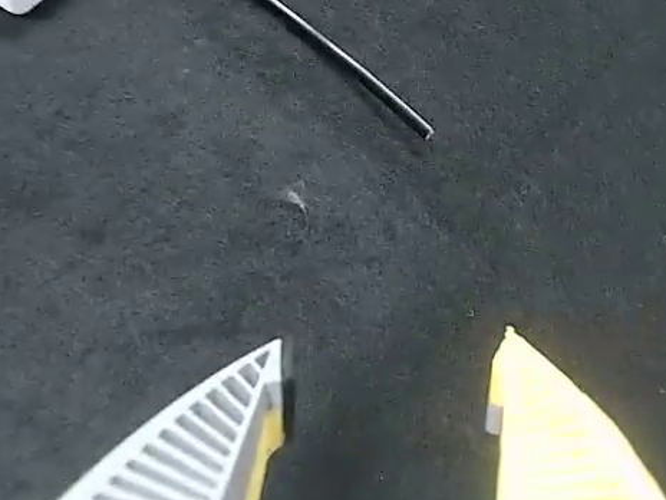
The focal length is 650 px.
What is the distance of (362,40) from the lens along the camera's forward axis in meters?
0.246

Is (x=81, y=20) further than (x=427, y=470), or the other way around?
(x=81, y=20)

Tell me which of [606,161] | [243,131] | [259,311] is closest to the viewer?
[259,311]

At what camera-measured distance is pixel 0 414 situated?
156 mm

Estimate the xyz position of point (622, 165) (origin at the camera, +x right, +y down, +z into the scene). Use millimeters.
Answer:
(111, -32, 253)

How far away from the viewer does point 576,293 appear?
0.218 m

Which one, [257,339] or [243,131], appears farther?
[243,131]

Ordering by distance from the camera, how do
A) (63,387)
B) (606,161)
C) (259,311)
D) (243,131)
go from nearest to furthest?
1. (63,387)
2. (259,311)
3. (243,131)
4. (606,161)

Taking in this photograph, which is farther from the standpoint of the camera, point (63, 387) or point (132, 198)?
point (132, 198)

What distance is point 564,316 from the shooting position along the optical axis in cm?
21.3

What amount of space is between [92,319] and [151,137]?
0.201ft

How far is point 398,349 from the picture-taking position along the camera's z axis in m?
0.191

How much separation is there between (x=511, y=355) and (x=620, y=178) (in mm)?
168

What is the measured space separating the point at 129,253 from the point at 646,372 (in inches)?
6.50

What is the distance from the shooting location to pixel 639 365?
0.698 feet

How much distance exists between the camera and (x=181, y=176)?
198mm

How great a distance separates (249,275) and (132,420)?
0.050 meters

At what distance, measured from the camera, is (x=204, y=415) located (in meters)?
0.096

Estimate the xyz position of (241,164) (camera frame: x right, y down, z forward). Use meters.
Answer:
(-0.029, -0.027, 0.206)

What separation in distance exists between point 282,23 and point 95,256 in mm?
113

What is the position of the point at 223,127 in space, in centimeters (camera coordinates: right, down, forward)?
(-3.5, -4.0, 21.0)

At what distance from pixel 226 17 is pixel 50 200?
0.093 m

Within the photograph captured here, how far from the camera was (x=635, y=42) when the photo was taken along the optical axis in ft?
0.955
